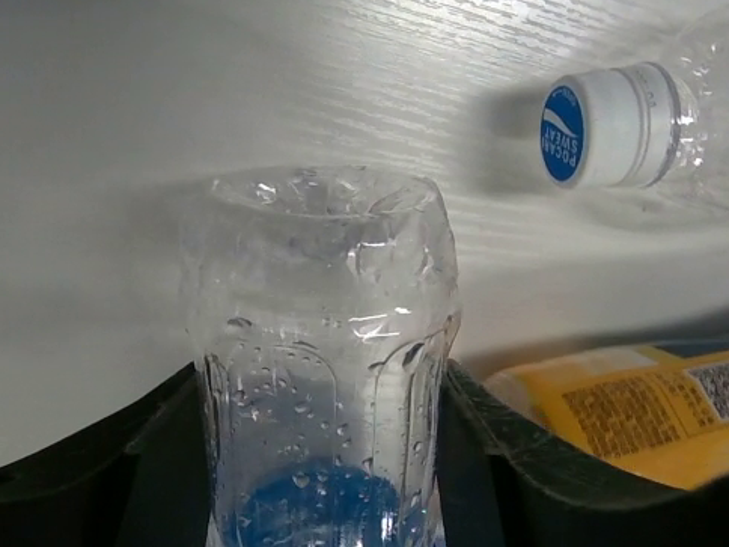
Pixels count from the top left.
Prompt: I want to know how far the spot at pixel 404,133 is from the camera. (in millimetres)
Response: About 173 millimetres

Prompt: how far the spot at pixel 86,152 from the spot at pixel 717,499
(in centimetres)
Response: About 15.6 centimetres

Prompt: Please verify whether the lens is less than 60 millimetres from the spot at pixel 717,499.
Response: Yes

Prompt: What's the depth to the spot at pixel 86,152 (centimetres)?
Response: About 15.2 centimetres

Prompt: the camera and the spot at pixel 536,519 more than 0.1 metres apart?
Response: No

